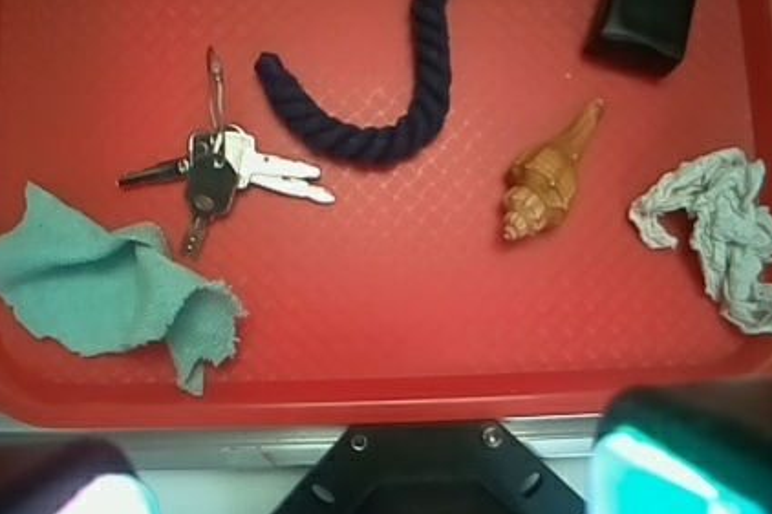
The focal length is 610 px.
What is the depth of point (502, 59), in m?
0.289
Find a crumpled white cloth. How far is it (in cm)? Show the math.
Pixel: (719, 235)
Endpoints: (685, 161), (748, 333)
Apparent span = sqrt((748 - 685)^2 + (333 - 161)^2) = 183 px
Real span ≈ 8.7 cm
Distance = focal length * real span / apparent span = 610 * 8.7 / 183 = 29.0 cm
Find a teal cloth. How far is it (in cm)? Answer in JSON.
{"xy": [107, 289], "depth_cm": 26.7}
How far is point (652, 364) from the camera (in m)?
0.282
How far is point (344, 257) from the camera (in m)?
0.282
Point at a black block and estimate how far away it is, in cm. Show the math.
Pixel: (644, 11)
Endpoints: (600, 3), (688, 32)
Apparent span = sqrt((688 - 600)^2 + (32 - 3)^2) = 93 px
Real span ≈ 4.3 cm
Distance = focal length * real span / apparent span = 610 * 4.3 / 93 = 28.2 cm
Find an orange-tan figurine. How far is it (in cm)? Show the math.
Pixel: (549, 174)
Endpoints: (519, 159), (576, 177)
Apparent span = sqrt((576 - 519)^2 + (177 - 159)^2) = 60 px
Real span ≈ 2.8 cm
Distance = focal length * real span / apparent span = 610 * 2.8 / 60 = 28.5 cm
